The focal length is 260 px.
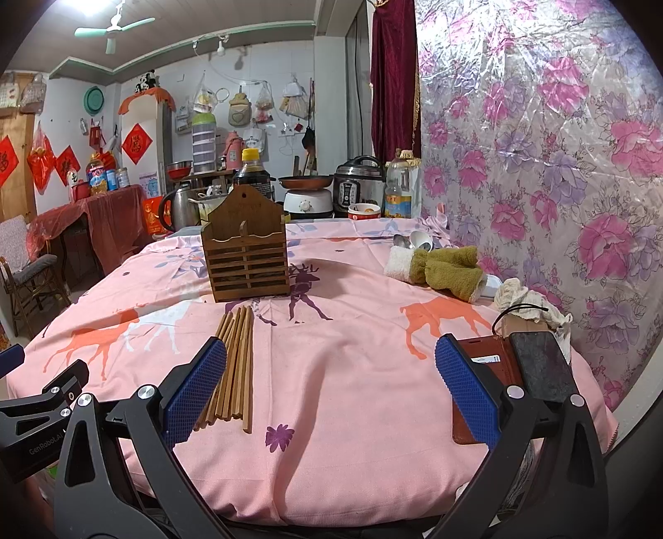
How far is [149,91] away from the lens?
5.327 feet

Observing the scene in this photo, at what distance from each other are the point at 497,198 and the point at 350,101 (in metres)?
2.208

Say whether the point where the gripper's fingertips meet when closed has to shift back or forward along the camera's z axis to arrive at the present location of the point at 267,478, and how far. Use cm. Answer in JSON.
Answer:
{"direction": "forward", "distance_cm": 1.9}

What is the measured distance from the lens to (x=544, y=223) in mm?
349

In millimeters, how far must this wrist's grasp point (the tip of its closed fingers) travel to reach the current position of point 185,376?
77

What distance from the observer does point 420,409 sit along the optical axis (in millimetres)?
219

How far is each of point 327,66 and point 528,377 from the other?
2732mm

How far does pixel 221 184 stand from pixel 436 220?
6.463ft

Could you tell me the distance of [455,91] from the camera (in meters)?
0.522

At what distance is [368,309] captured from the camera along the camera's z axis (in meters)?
0.397

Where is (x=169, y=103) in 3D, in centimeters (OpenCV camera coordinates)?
(-174.7, -175.0, 191.4)

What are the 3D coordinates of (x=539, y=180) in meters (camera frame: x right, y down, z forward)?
(0.389, -0.159, 0.340)

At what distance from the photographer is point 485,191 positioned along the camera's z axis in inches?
20.49

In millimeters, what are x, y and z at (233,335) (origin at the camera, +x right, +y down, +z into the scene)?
(-139, 98, 331)

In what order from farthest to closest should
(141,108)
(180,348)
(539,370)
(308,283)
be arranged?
1. (141,108)
2. (308,283)
3. (180,348)
4. (539,370)

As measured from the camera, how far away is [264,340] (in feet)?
1.090

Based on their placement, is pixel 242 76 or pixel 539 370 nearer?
pixel 539 370

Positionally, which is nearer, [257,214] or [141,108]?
[257,214]

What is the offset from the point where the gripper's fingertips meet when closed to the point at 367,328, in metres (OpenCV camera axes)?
(0.049, 0.053, 0.222)

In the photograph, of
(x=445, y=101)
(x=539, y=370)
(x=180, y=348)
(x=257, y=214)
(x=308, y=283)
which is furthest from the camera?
(x=445, y=101)

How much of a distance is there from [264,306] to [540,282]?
51.8 centimetres

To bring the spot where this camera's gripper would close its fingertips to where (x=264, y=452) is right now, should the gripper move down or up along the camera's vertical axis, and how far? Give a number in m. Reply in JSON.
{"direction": "down", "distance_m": 0.128}

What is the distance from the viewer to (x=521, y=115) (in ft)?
1.089

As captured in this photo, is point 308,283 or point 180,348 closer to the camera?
point 180,348

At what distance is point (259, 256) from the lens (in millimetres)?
420

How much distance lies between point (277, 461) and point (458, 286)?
1.194 feet

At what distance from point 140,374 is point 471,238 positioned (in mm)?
771
